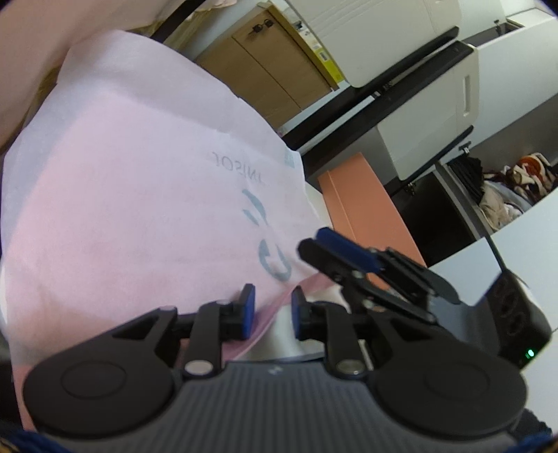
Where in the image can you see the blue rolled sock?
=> Not in this picture.
Can you tell me which is farther away, pixel (x=346, y=143) or pixel (x=434, y=207)?
=> pixel (x=434, y=207)
Which lies at a shorter distance from the camera: pixel (x=166, y=33) or pixel (x=205, y=39)?
=> pixel (x=166, y=33)
Check whether the camera can see a pale pink shopping bag. Write 1 for yes and 0 for no.
=> 1
